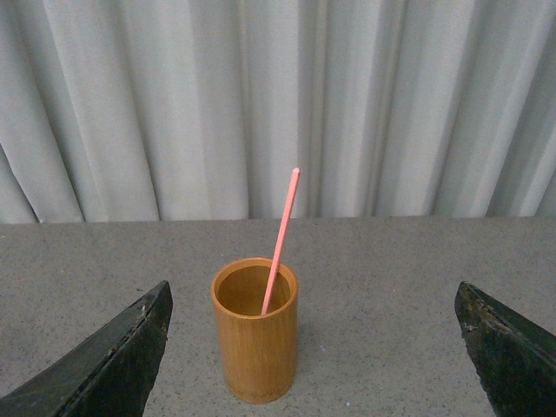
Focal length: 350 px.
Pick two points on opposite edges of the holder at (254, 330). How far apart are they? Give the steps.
Real size ≈ 7.2 cm
Edge pixels: (218, 330), (296, 330)
Apparent size = 296 - 218 = 78 px
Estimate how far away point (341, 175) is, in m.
0.65
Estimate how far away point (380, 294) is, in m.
0.48
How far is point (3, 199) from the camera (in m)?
0.62
